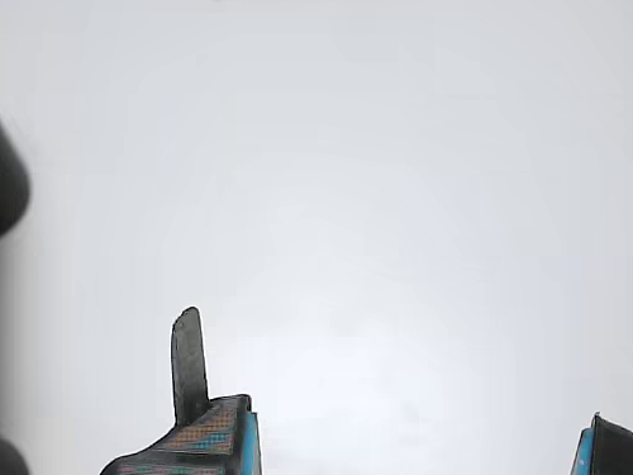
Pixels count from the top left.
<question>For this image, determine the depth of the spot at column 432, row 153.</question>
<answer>0.322 meters.</answer>
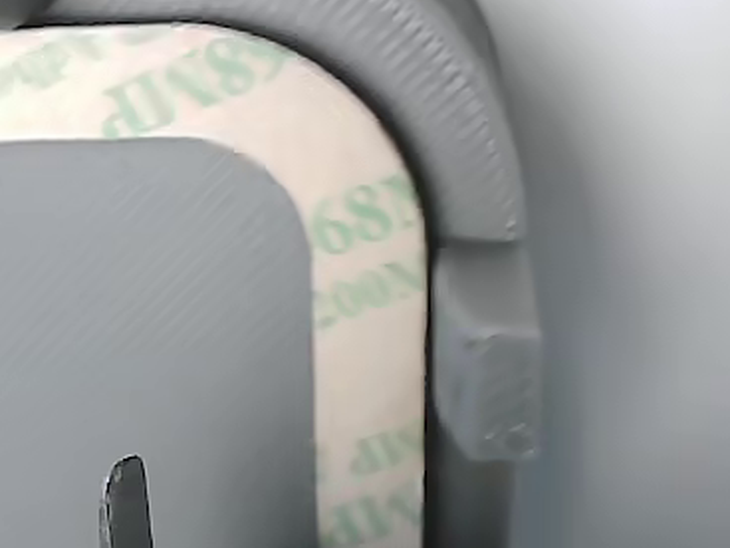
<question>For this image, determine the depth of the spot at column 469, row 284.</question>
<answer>0.121 meters.</answer>
